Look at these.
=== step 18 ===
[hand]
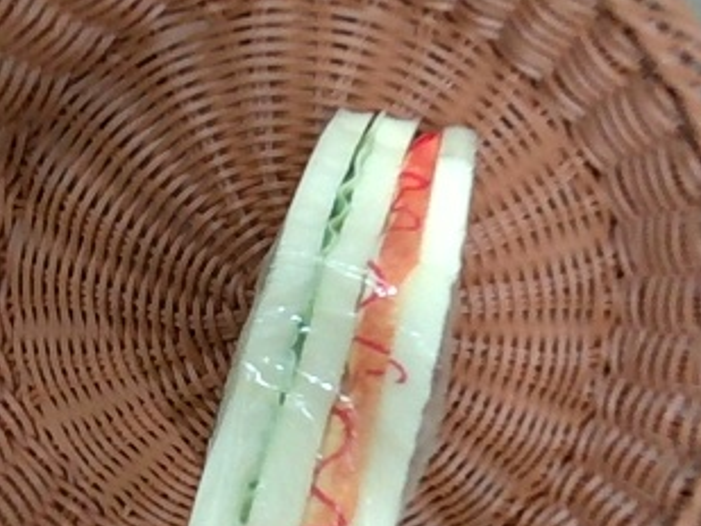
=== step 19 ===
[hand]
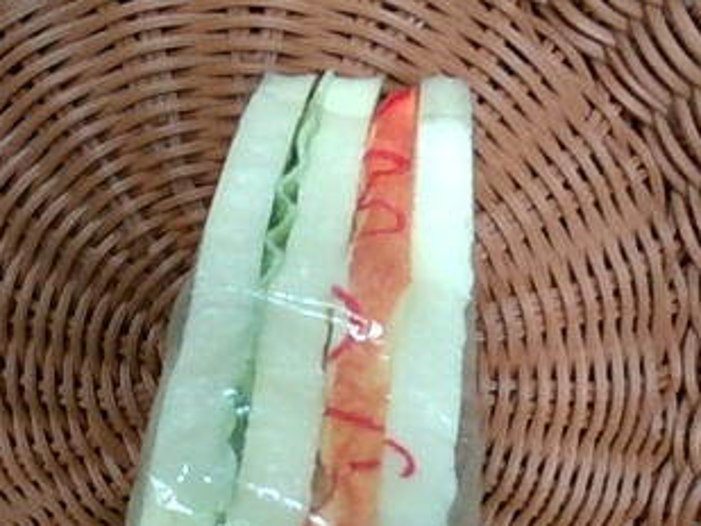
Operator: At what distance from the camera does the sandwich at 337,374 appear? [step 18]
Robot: approx. 0.227m
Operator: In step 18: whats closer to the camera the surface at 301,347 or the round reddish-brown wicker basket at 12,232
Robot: the surface at 301,347
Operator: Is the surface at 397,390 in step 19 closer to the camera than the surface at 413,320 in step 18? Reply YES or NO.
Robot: YES
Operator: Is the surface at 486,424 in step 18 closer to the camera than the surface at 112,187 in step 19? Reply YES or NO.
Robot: NO
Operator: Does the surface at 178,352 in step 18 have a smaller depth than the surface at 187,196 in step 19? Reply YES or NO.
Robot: NO
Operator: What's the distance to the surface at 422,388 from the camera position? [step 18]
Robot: approx. 0.232m
